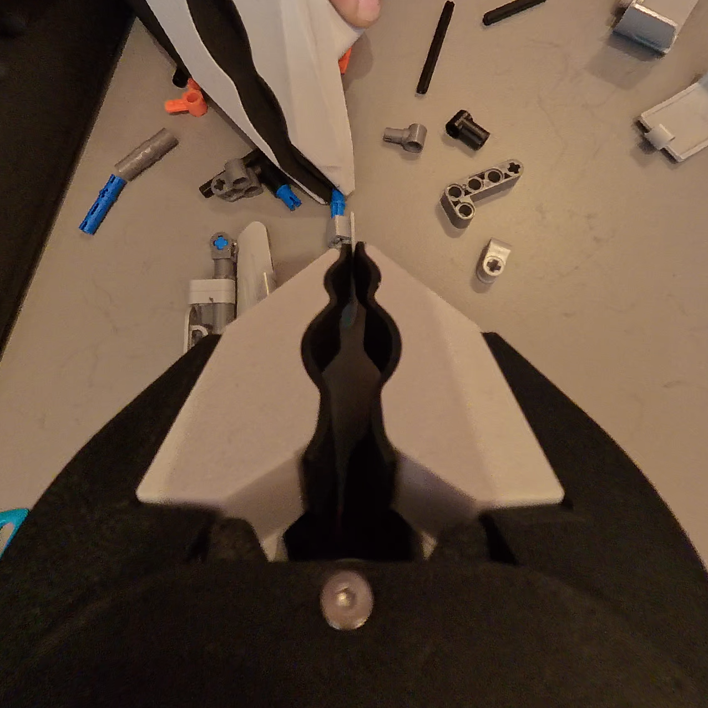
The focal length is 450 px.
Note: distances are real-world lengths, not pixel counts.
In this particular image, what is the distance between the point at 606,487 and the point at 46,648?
7.2 cm

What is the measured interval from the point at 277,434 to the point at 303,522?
81mm

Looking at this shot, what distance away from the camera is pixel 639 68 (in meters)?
0.17

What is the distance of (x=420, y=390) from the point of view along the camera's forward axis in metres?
0.08

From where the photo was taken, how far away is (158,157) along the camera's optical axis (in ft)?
0.53

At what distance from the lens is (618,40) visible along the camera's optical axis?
0.17 m

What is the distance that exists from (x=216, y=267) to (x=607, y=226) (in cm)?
14.2

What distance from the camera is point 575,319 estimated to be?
0.512ft

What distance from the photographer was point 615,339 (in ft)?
0.51

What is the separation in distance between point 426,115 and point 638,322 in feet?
0.36

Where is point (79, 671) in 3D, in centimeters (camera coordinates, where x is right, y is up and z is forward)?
(-2.7, -3.0, 4.9)

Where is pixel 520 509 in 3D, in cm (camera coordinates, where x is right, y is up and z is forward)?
(2.4, -2.1, 6.7)

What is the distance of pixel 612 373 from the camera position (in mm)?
153

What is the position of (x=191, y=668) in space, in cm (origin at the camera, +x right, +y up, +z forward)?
(-1.6, -3.0, 4.9)

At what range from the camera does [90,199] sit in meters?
0.16

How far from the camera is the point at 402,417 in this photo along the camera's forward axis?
78mm
